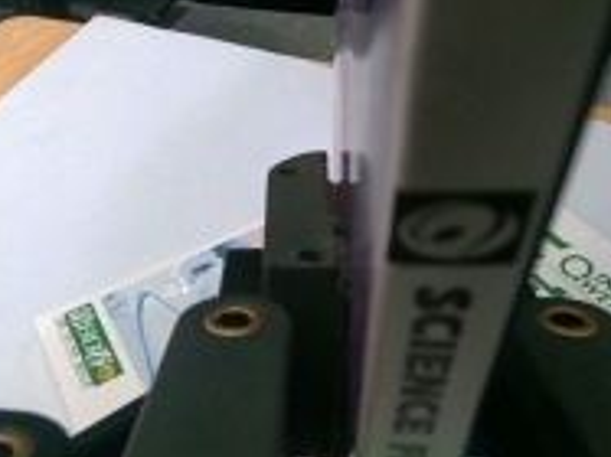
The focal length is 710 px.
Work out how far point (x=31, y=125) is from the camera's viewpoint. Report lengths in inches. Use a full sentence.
The camera sees point (x=31, y=125) at a depth of 18.4in.
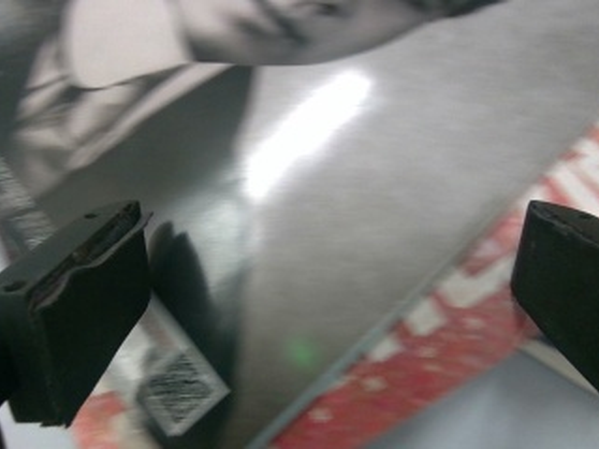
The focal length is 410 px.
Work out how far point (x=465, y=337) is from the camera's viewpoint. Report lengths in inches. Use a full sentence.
The camera sees point (x=465, y=337) at a depth of 4.0in.
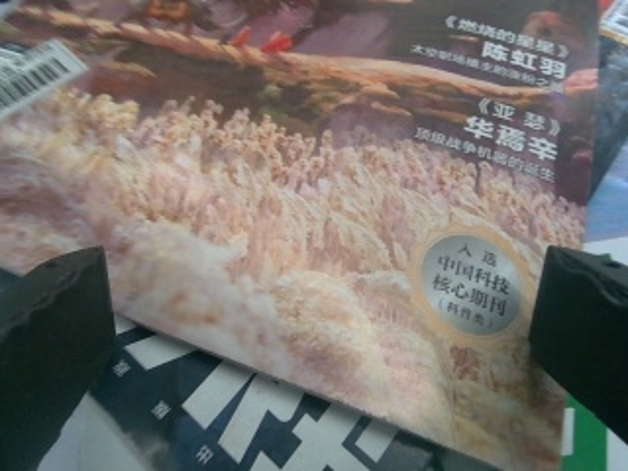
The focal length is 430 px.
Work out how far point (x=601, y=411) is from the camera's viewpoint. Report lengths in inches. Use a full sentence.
The camera sees point (x=601, y=411) at a depth of 3.0in.
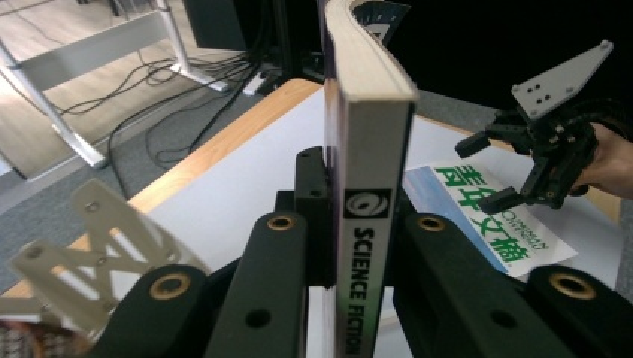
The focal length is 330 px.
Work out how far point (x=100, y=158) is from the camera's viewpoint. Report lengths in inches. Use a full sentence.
The camera sees point (x=100, y=158) at a depth of 58.4in.
